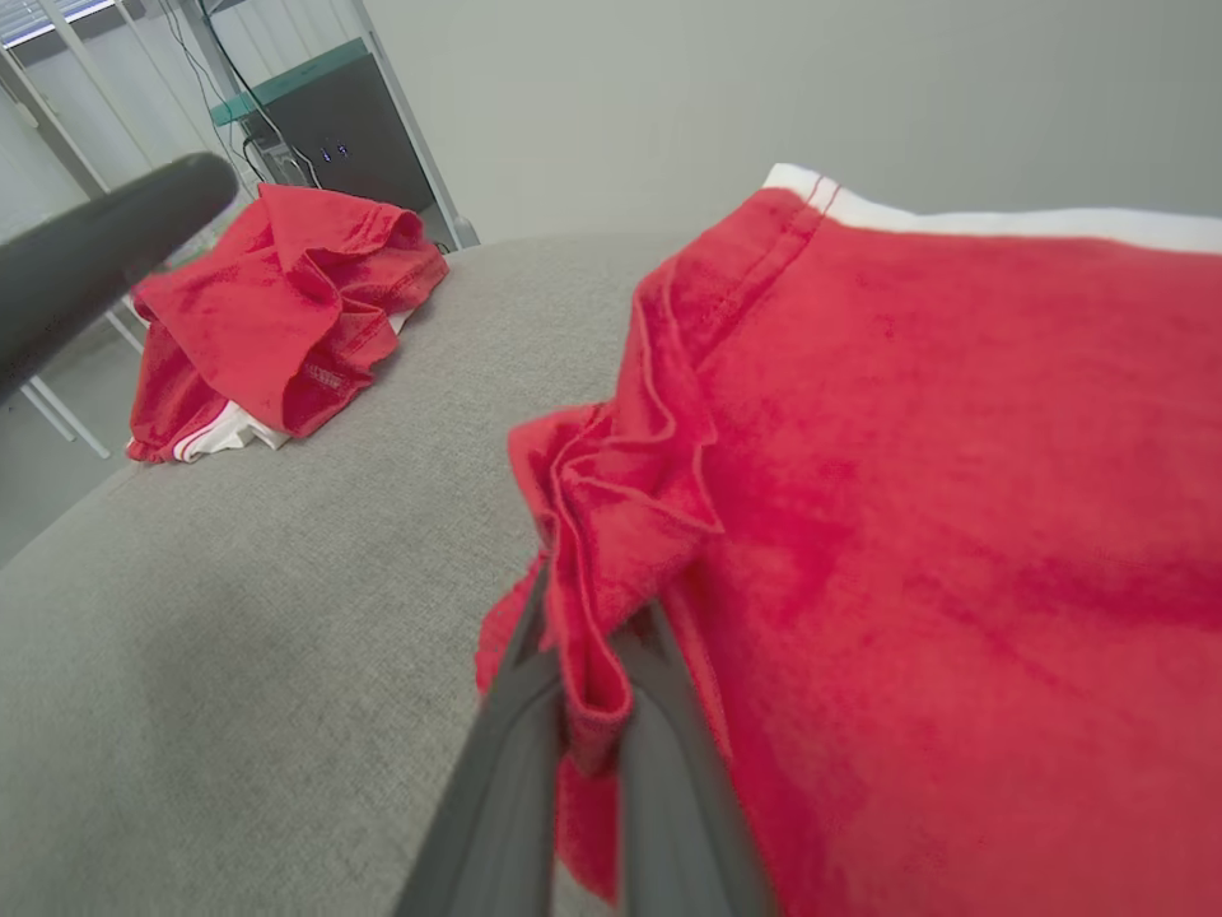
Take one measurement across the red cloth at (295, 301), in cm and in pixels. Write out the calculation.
Real span ≈ 21.4 cm
Opposite edges: (132, 434), (406, 211)
Apparent span = √((406 − 132)² + (434 − 211)²) = 353 px
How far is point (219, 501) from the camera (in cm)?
29.3
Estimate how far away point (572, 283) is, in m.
0.35
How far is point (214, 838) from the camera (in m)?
0.16
